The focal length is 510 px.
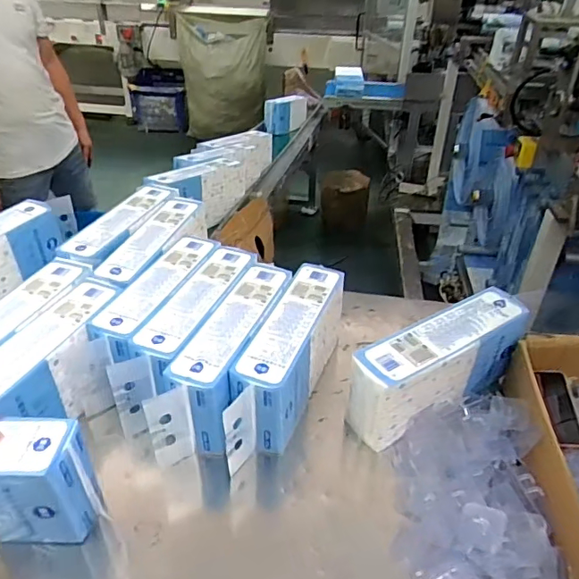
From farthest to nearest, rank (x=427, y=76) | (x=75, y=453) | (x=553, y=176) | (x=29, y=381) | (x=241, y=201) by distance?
(x=427, y=76) > (x=241, y=201) > (x=553, y=176) > (x=29, y=381) > (x=75, y=453)

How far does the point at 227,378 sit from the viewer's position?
758 mm

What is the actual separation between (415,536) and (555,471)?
0.695 feet

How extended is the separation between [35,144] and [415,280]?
1499 millimetres

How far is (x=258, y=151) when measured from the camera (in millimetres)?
1569

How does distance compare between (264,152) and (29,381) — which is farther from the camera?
(264,152)

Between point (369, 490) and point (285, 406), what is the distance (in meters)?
0.213

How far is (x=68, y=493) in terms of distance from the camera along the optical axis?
0.654m

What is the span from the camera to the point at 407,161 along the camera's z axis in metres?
2.665

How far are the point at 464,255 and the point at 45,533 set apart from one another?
1.895 metres

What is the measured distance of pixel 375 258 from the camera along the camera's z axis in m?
2.427

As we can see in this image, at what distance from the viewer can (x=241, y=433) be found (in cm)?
77.0

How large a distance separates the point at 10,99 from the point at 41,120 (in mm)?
108

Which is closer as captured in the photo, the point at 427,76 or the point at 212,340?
the point at 212,340

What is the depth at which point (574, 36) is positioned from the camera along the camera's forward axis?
42.37 inches

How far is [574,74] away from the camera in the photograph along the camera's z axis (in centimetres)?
106.7

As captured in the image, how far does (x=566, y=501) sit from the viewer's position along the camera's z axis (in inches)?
26.20

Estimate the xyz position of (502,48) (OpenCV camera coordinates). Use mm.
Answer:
(687, -776, 1641)

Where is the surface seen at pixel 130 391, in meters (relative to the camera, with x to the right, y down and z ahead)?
(-0.253, 0.162, 0.807)

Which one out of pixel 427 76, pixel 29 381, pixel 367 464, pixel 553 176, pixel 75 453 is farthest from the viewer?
pixel 427 76

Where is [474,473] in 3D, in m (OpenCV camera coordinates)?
(0.273, 0.271, 0.753)

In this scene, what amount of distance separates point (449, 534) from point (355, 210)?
2.182 m

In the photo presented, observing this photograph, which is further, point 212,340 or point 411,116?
point 411,116
